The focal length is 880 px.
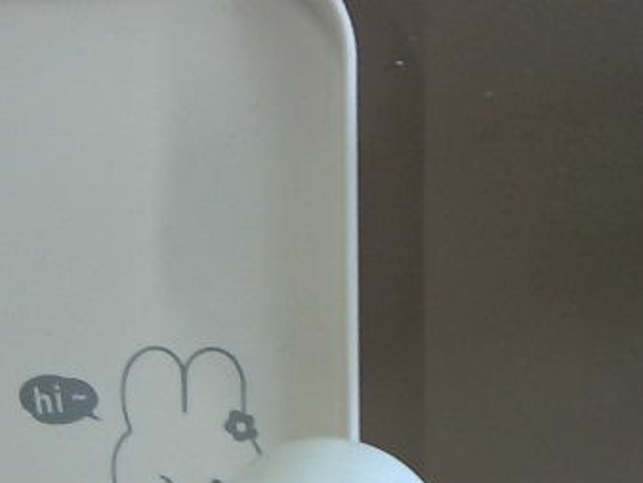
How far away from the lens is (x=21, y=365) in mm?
300

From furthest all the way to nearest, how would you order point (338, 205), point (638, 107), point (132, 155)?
point (132, 155) > point (338, 205) > point (638, 107)

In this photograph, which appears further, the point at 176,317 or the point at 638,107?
the point at 176,317

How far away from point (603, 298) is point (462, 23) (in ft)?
0.290

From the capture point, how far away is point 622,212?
9.47 inches

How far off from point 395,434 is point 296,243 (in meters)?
0.065

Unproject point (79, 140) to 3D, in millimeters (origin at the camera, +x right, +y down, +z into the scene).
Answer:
(-77, -32, 288)

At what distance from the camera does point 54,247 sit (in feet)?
0.963

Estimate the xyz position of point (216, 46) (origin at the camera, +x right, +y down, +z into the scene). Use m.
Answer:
(-0.032, -0.059, 0.272)

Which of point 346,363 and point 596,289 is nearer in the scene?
point 596,289

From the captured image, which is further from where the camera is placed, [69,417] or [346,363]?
[69,417]

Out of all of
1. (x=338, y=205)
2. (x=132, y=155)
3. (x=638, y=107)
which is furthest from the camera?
(x=132, y=155)

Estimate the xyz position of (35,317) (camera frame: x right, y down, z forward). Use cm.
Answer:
(-9.3, 2.5, 29.7)

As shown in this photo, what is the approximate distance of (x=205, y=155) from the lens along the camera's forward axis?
0.275m

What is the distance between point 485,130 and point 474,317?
0.179 ft

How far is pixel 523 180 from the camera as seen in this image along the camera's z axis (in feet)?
0.815

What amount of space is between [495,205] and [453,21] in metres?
0.054

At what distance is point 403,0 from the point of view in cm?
25.6

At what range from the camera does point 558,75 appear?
24.3 cm

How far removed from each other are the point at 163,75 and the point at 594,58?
0.130m

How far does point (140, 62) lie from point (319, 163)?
0.067 m

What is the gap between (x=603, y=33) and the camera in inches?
9.41

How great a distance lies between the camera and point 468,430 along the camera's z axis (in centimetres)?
25.8
